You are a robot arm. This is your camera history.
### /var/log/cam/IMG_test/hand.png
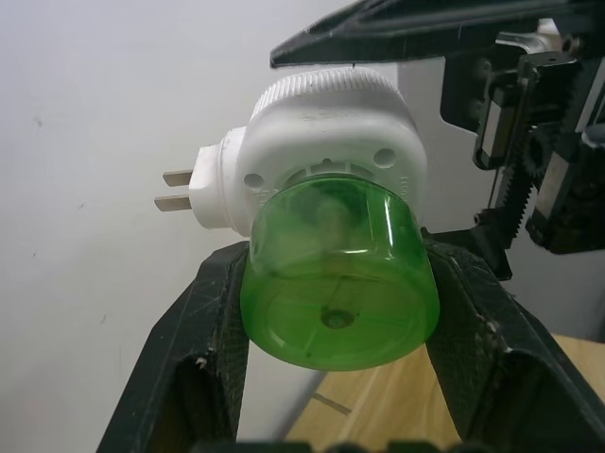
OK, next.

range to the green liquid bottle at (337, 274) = 68 mm.
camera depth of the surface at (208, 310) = 68 mm.
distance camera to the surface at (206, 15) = 240 mm.
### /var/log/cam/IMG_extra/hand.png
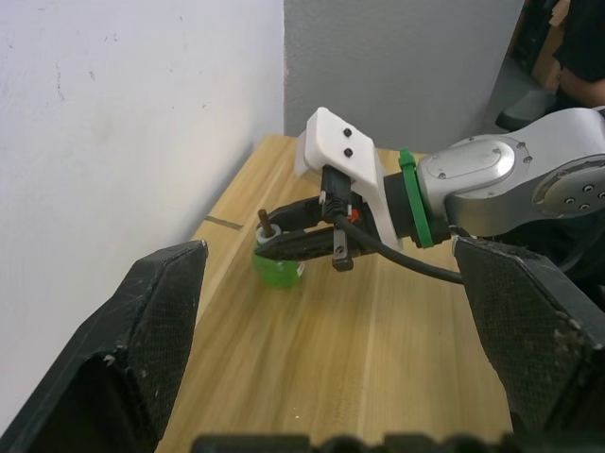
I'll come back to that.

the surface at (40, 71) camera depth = 200 mm.
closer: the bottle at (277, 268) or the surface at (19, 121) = The surface at (19, 121).
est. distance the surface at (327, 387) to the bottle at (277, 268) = 101 mm.
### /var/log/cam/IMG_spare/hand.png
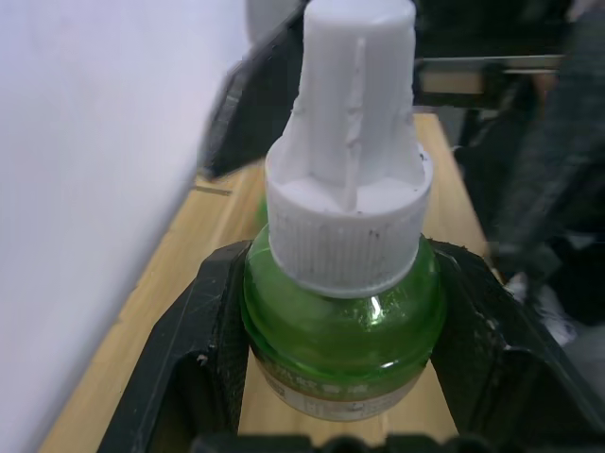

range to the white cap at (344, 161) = 54 mm.
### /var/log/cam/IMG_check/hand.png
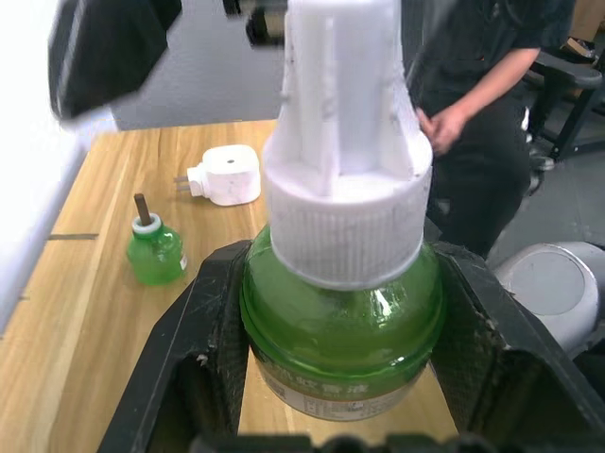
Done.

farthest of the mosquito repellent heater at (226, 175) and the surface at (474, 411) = The mosquito repellent heater at (226, 175).
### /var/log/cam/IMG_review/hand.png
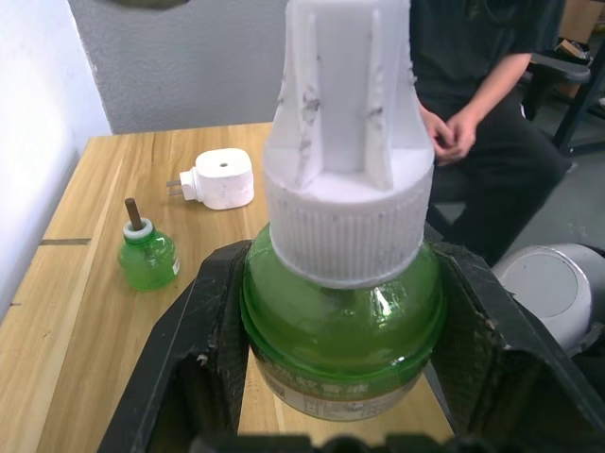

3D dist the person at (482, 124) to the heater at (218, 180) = 784 mm.
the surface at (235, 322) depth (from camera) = 68 mm.
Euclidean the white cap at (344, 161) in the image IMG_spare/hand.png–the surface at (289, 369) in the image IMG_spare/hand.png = 39 mm.
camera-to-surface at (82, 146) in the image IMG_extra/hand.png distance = 237 mm.
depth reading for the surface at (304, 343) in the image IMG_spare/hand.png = 64 mm.
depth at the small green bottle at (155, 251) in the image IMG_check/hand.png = 276 mm.
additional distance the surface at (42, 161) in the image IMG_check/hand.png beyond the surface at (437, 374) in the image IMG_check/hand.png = 285 mm.
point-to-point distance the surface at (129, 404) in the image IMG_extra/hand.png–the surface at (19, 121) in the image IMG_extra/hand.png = 197 mm.
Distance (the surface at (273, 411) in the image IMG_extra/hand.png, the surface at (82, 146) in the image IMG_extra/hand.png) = 211 mm.
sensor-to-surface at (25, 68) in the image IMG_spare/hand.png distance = 194 mm.
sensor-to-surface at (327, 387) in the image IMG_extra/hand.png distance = 249 mm.
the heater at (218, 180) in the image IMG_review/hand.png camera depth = 343 mm.
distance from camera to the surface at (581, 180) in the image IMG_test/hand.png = 96 mm.
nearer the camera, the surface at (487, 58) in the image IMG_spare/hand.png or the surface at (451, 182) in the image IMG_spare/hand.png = The surface at (487, 58) in the image IMG_spare/hand.png.
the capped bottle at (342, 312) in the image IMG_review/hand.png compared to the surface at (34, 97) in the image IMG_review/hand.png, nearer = The capped bottle at (342, 312) in the image IMG_review/hand.png.
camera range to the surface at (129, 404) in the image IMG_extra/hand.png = 62 mm.
